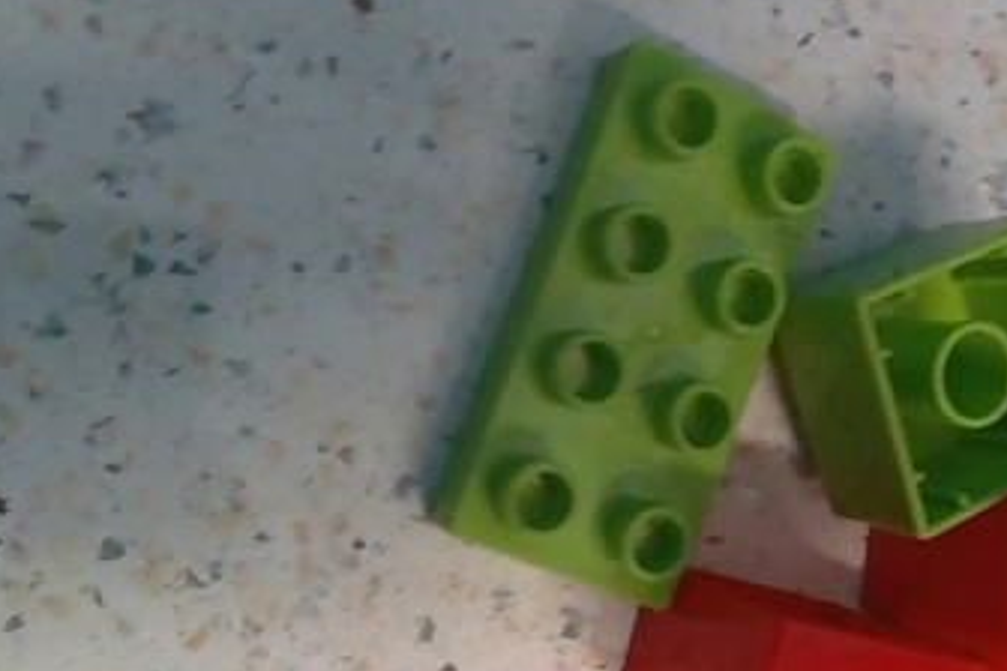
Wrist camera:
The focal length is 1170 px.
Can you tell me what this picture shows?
It shows green and red plastic toy bricks lying on a pale, speckled surface.
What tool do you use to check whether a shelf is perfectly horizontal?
A spirit level
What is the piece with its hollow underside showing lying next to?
It is next to a longer green toy brick and some red pieces.
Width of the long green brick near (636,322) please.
1.3 in
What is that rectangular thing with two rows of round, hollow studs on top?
It is a green toy building brick.
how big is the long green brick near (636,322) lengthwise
2.5 in
